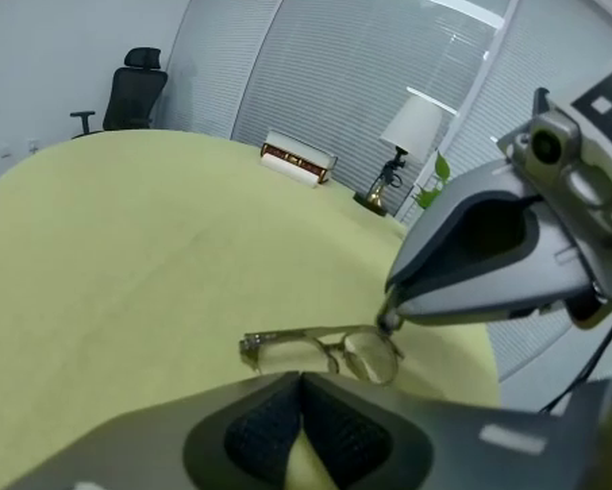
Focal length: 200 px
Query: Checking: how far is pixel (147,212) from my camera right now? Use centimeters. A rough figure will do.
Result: 19 cm
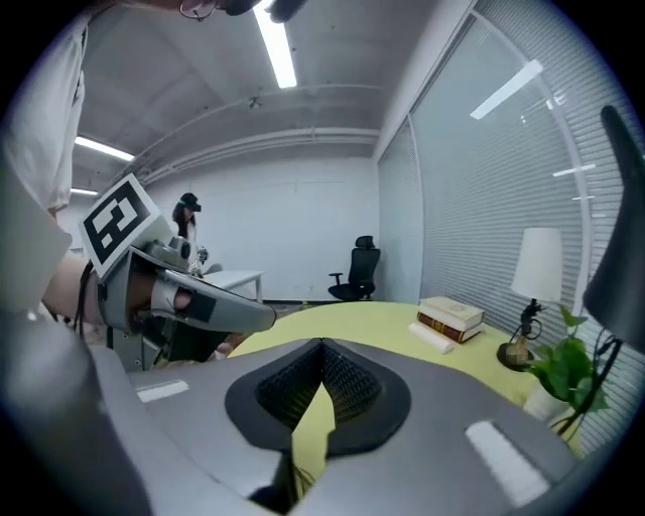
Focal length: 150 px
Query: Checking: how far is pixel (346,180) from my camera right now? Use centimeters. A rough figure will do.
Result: 241 cm
